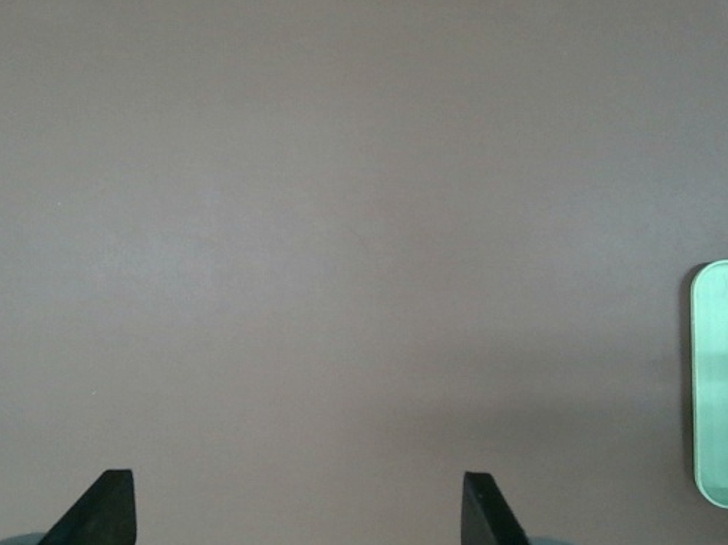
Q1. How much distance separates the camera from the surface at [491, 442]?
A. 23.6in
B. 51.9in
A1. A

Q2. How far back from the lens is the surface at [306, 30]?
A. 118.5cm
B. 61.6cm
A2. B

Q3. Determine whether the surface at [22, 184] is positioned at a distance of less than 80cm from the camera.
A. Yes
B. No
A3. A

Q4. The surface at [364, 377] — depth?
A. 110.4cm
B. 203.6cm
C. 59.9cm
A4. C

